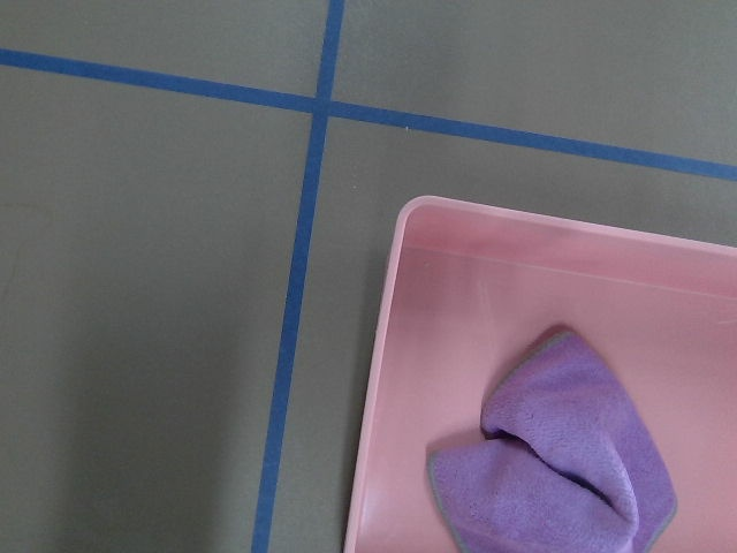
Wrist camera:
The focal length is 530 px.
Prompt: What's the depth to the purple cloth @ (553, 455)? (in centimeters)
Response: roughly 29.4cm

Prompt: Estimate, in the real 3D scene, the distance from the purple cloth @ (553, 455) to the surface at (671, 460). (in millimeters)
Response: roughly 115mm

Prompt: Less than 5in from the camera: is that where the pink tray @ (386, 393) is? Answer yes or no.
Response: no

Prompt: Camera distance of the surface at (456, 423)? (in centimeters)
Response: roughly 34.0cm

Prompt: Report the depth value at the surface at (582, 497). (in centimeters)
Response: roughly 29.2cm

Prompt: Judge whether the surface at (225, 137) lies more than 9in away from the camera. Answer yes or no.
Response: yes

